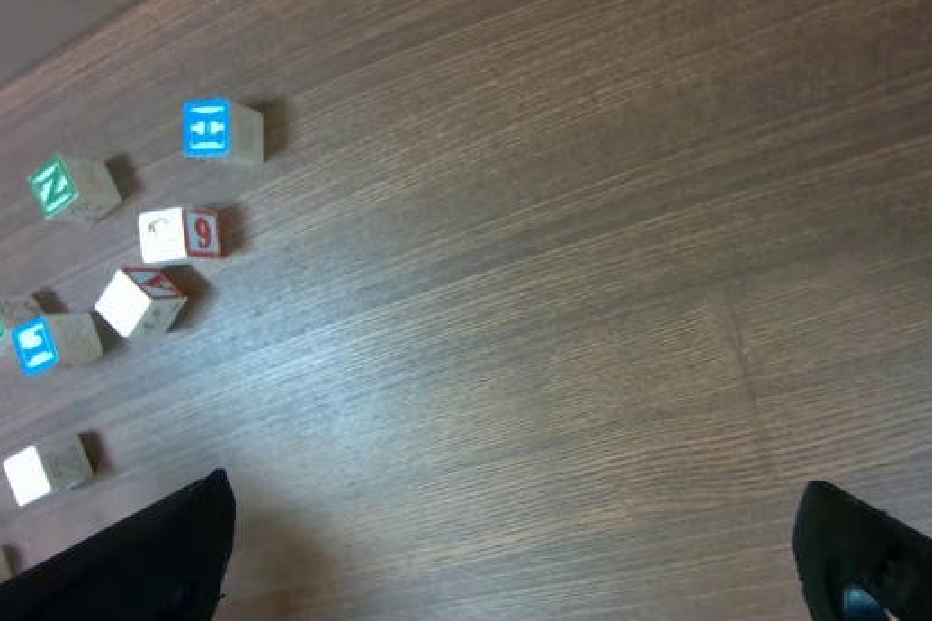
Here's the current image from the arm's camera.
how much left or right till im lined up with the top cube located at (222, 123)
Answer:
left by 16.2cm
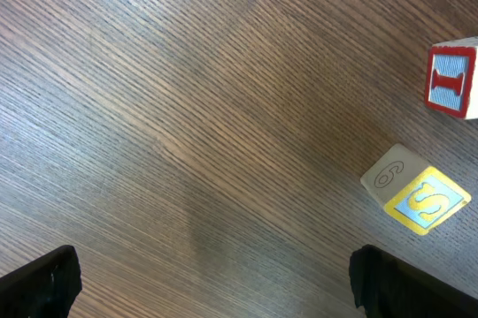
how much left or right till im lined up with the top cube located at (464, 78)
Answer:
right by 10.2cm
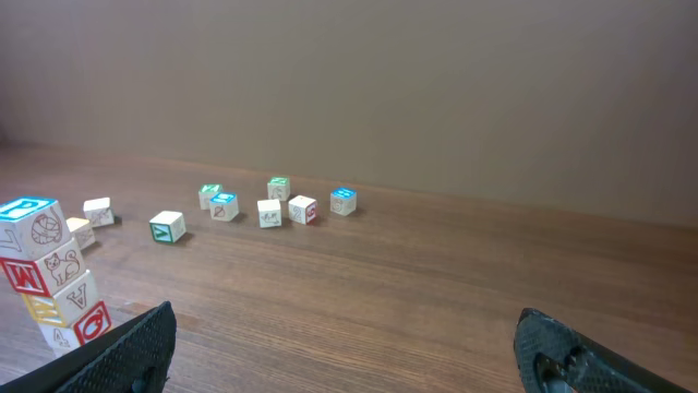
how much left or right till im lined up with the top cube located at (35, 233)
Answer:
left by 19.9cm
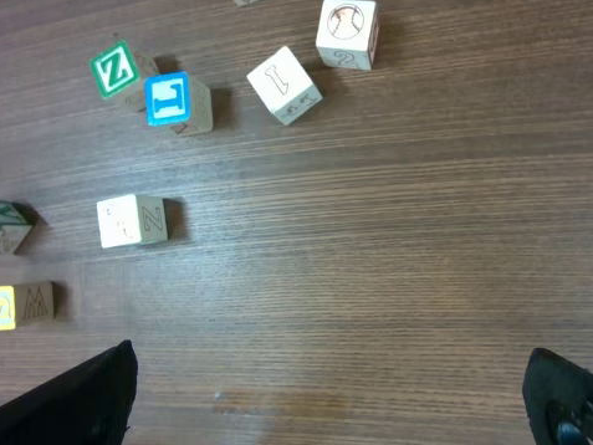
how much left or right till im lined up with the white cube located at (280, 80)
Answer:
left by 3.0cm
